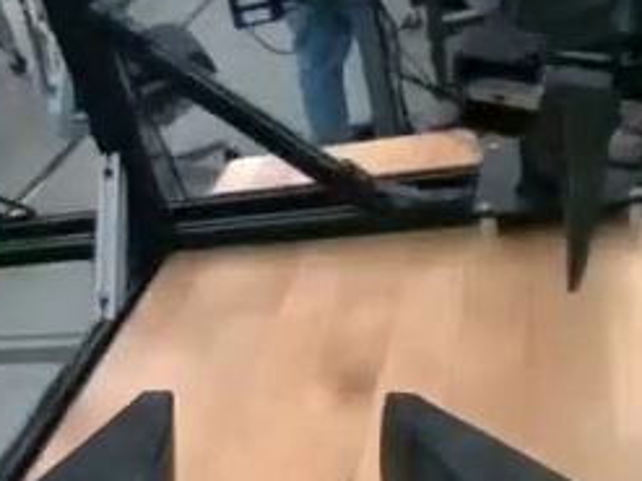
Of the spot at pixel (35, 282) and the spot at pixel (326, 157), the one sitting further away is the spot at pixel (35, 282).
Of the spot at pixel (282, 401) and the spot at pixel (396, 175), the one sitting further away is the spot at pixel (396, 175).
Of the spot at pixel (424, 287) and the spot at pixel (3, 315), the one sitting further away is the spot at pixel (3, 315).
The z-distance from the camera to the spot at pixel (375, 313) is 63 cm.
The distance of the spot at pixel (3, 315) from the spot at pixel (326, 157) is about 208 cm.
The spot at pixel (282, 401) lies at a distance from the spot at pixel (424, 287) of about 15 cm.
